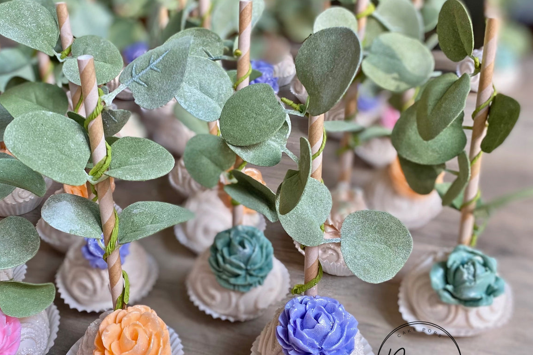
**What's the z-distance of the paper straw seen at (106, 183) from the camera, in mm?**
360

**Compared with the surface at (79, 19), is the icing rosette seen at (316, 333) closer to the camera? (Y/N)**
Y

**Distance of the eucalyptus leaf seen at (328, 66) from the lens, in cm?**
33.6

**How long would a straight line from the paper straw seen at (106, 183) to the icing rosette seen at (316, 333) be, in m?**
0.103

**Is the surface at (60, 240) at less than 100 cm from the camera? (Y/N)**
Y

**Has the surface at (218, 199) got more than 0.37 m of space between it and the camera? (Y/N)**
Y

